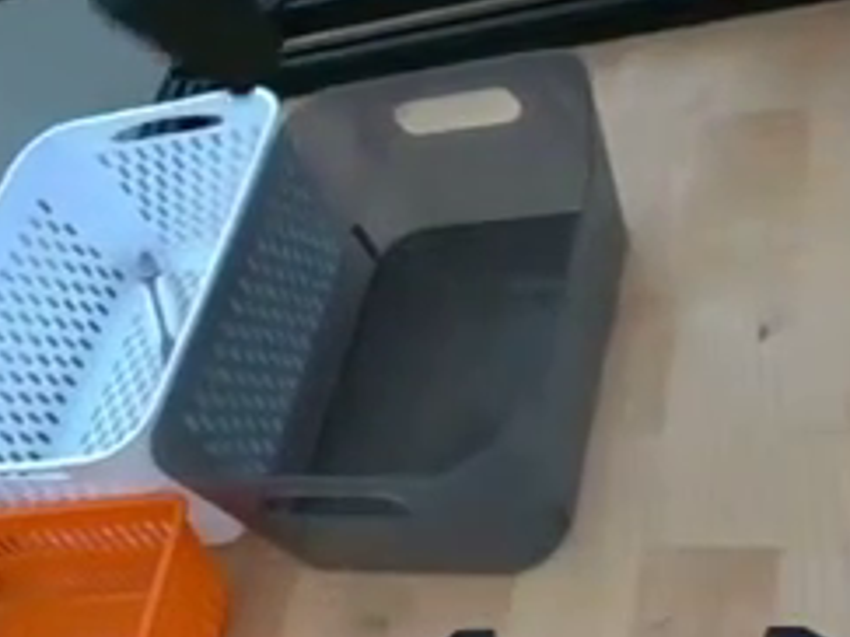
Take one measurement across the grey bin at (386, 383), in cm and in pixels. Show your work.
True size ≈ 20.5 cm
Edges: (346, 567), (444, 73)
Size in the image = √((444 - 346)² + (567 - 73)²) = 504 px
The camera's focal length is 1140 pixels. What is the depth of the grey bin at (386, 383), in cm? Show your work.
Depth = focal length × true size / size in the image = 1140 × 20.5 / 504 = 46.4 cm
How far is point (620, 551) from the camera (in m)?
0.402
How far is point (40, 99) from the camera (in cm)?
249.7
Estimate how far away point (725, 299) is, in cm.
44.5
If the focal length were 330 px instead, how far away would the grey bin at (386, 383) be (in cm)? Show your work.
Depth = focal length × true size / size in the image = 330 × 20.5 / 504 = 13.4 cm
